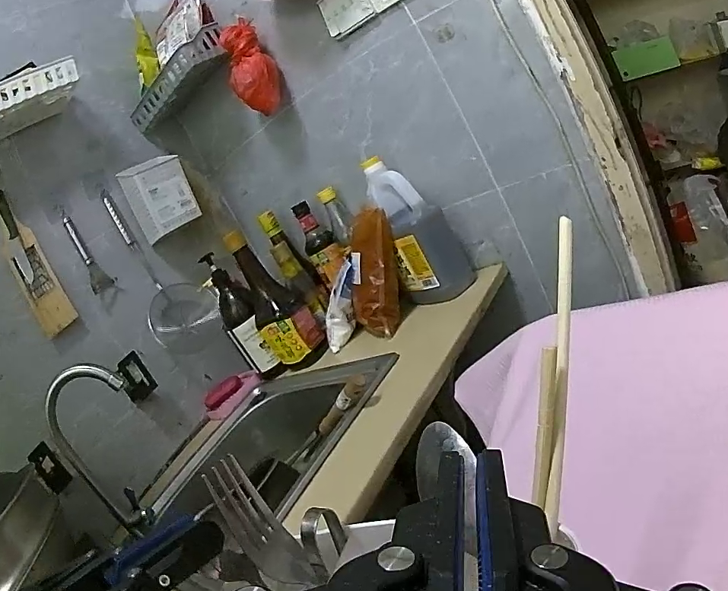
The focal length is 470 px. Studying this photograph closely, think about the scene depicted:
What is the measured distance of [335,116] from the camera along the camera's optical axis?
2.550 ft

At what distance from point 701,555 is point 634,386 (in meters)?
0.162

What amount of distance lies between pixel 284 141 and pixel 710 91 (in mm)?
1621

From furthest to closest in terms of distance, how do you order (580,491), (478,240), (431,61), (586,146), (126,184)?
(126,184) → (478,240) → (431,61) → (586,146) → (580,491)

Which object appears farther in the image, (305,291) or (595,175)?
(305,291)

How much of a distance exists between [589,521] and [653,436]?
83 mm

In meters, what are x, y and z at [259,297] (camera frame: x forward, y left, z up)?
(0.803, 0.183, -0.001)

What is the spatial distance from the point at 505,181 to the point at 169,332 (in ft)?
2.184

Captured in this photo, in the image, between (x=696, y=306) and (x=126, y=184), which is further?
(x=126, y=184)

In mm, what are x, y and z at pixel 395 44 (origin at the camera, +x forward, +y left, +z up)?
(658, -32, 393)

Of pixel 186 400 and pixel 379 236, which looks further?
pixel 186 400

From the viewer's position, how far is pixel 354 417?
552 mm

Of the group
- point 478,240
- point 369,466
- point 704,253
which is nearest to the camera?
point 369,466

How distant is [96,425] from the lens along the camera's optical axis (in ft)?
2.324

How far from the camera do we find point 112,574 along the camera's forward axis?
16.2 cm

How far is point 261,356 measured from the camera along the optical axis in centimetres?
84.9

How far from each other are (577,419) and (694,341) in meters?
0.123

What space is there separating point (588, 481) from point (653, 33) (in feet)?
6.054

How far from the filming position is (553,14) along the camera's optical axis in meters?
0.536

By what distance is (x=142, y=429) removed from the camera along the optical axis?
772 millimetres

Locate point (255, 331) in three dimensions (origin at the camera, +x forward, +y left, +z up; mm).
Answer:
(829, 196, -61)

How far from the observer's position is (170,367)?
2.778ft

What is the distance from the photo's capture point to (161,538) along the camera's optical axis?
0.180 metres
